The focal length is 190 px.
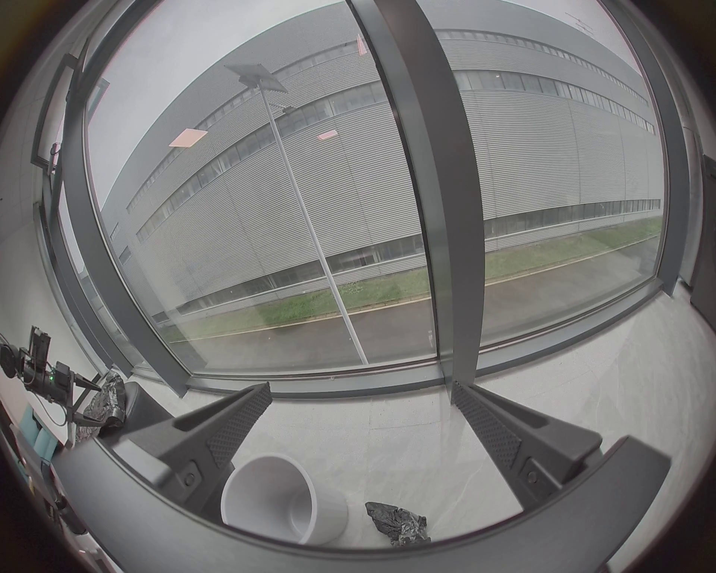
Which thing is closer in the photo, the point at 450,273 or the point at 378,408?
the point at 450,273

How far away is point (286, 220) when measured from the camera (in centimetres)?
45.4

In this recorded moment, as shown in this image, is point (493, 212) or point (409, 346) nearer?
point (493, 212)

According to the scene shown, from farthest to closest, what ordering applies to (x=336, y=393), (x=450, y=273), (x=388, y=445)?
(x=336, y=393)
(x=388, y=445)
(x=450, y=273)

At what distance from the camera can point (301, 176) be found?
400 millimetres

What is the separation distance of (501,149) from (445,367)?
60.1cm

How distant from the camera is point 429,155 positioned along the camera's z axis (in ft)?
0.791

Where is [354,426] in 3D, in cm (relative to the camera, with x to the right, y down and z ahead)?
(-0.8, 44.7, 54.3)

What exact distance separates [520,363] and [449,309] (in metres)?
0.456

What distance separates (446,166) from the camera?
22.9 centimetres

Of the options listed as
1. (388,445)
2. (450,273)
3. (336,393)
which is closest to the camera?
(450,273)

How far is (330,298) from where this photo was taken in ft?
1.835

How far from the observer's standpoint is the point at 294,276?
0.532 metres

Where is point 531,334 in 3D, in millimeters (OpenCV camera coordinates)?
(635, 168, 542)

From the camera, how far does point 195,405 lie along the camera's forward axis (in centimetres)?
73.6

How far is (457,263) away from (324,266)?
0.331 m

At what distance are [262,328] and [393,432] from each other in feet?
1.824

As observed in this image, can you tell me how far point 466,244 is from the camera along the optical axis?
279 mm

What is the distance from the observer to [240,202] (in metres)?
0.434

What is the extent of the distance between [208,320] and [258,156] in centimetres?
65.0

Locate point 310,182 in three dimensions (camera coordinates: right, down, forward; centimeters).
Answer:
(-10.9, -24.3, 40.6)

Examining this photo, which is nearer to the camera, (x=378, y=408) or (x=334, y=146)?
(x=334, y=146)

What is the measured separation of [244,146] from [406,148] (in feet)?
1.254
